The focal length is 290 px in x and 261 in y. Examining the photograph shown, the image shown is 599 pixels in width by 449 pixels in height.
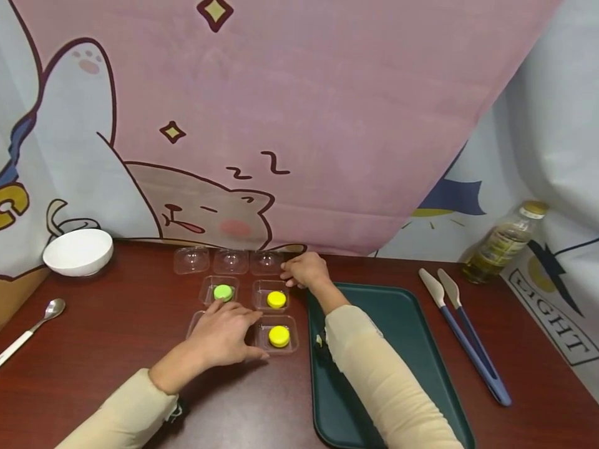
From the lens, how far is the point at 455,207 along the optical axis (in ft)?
1.98

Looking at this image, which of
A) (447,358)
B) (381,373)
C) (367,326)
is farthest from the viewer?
(447,358)

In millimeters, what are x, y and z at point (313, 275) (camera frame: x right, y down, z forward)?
(22, 99, 521)

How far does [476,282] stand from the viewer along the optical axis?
0.71m

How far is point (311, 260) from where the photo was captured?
1.852ft

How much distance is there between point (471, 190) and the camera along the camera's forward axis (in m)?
0.57

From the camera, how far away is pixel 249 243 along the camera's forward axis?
0.65 meters

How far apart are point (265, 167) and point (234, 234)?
0.20 meters

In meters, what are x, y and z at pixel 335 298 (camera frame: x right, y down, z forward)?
(0.054, 0.129, 0.473)

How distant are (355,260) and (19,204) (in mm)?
730

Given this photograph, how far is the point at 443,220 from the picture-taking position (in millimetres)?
661

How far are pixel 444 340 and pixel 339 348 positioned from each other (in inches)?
9.59

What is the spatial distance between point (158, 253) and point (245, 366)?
1.121 ft

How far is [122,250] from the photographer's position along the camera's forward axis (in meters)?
0.64

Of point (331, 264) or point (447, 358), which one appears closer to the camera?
point (447, 358)

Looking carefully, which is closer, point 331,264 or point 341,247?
point 341,247

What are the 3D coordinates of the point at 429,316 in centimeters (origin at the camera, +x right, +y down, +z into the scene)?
(24.9, 19.9, 61.4)

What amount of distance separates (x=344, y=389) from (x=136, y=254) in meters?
0.51

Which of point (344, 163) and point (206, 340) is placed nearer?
point (206, 340)

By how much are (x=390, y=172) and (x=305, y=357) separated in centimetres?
36.5

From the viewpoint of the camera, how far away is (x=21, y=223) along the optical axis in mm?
444

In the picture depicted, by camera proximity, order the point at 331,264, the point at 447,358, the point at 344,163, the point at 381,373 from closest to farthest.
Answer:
1. the point at 381,373
2. the point at 344,163
3. the point at 447,358
4. the point at 331,264

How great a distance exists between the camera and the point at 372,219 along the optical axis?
56.8cm
